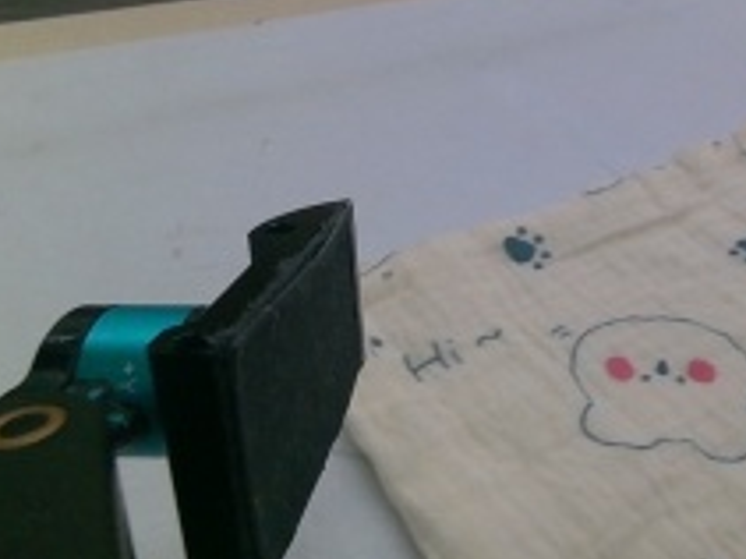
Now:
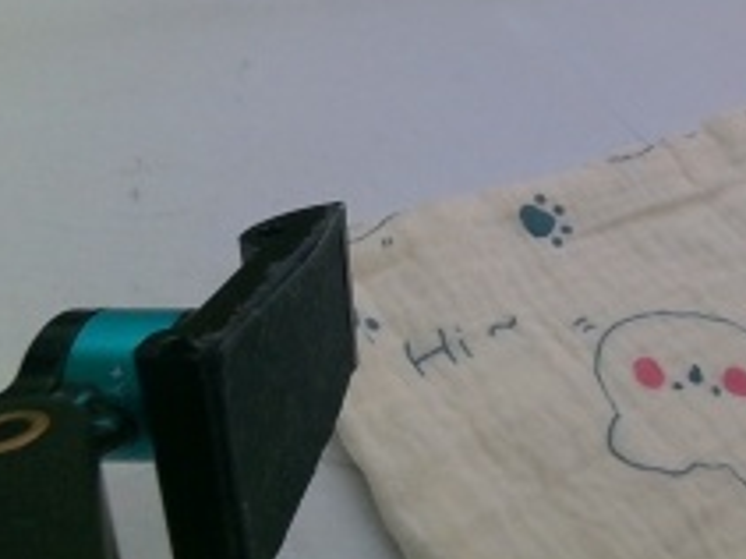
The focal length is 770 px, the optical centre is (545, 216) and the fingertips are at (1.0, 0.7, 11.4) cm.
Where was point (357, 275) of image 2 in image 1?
[363, 301]
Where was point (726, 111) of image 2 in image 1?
[694, 144]
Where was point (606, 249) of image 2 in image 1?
[582, 268]
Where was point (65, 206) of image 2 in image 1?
[120, 267]
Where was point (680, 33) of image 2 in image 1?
[654, 81]
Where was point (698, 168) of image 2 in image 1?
[667, 194]
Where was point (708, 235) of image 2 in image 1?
[676, 250]
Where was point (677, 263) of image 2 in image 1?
[646, 276]
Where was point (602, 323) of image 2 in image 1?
[577, 330]
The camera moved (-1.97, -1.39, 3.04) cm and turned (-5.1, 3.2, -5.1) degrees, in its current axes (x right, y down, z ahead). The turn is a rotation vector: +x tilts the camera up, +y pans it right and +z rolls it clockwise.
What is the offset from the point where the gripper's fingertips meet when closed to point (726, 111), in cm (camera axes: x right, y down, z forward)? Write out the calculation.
In image 1: (694, 144)
Lens distortion: small
With the camera's turn undone = (694, 144) rotated by (5.1, -3.2, 5.1) degrees = (660, 87)
Parallax in x = 660 - 726 = -66 px
Pixels from centre = 660 - 545 = 115 px
Depth = (focal length * move right - pixels from centre * move ahead) / parallax = (770 * (-1.97) - 115 * 3.04) / (-66) = (-1516.9 - 349.6) / (-66) = -1866.5 / (-66) = 28.3 cm
Right of the camera = (x - centre x) * depth / focal length = (726 - 545) * 28.3 / 770 = 6.7 cm
Down from the camera = (y - centre y) * depth / focal length = (111 - 216) * 28.3 / 770 = -3.9 cm
Offset = (right, down, depth) - fingertips = (6.7, -3.9, 28.3) - (1.0, 0.7, 11.4) = (5.7, -4.6, 16.9) cm
Between the fingers? no
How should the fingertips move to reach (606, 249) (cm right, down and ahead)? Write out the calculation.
In image 1: (582, 268)
Lens distortion: small
With the camera's turn undone = (582, 268) rotated by (5.1, -3.2, 5.1) degrees = (537, 201)
Parallax in x = 537 - 606 = -69 px
Pixels from centre = 537 - 545 = -8 px
Depth = (focal length * move right - pixels from centre * move ahead) / parallax = (770 * (-1.97) - (-8) * 3.04) / (-69) = (-1516.9 - (-24.32)) / (-69) = -1492.58 / (-69) = 21.6 cm
Right of the camera = (x - centre x) * depth / focal length = (606 - 545) * 21.6 / 770 = 1.7 cm
Down from the camera = (y - centre y) * depth / focal length = (249 - 216) * 21.6 / 770 = 0.9 cm
Offset = (right, down, depth) - fingertips = (1.7, 0.9, 21.6) - (1.0, 0.7, 11.4) = (0.7, 0.2, 10.2) cm
Between the fingers? no
